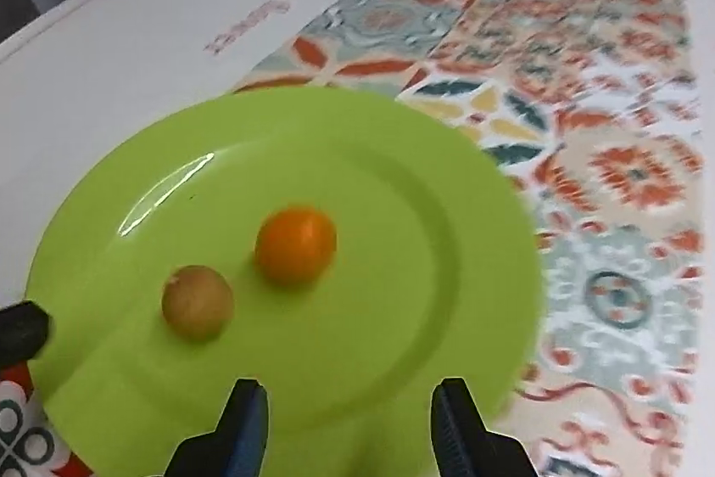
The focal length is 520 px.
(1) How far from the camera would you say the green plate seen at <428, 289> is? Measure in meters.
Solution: The camera is 0.206 m from the green plate seen at <428, 289>.
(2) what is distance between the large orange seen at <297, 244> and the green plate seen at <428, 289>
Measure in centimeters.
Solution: ~5.5 cm
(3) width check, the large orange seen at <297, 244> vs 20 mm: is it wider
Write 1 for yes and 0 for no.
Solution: 1
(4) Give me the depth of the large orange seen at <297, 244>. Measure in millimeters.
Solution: Close to 197 mm.
